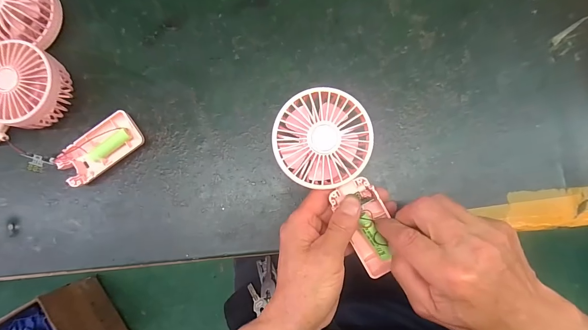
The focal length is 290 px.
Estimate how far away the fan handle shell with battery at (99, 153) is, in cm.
32.8
